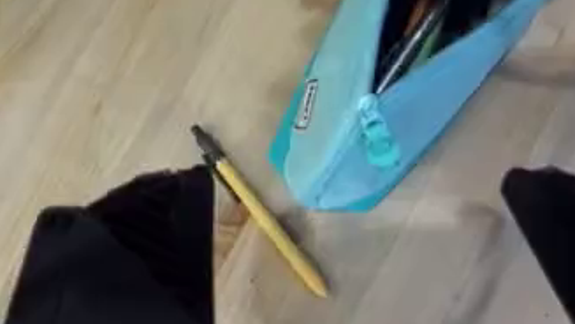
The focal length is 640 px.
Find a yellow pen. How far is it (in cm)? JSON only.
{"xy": [292, 252], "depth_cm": 41.8}
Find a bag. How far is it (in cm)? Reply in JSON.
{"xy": [354, 138], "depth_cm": 34.1}
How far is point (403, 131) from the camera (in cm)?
36.3
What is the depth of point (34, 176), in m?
0.495
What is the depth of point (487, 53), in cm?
35.1
